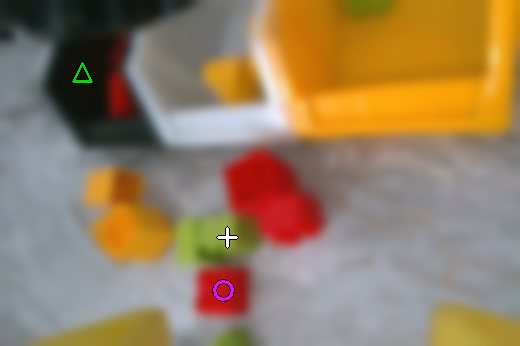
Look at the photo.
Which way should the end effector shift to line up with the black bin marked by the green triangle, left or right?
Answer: Left.
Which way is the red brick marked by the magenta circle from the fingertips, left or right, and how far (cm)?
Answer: 4.9cm left.
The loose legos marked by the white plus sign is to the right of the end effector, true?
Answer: No.
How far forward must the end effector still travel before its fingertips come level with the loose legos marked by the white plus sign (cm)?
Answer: 13.9cm.
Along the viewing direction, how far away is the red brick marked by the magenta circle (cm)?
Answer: 25.4cm.
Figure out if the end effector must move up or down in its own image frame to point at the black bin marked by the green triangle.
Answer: Up.
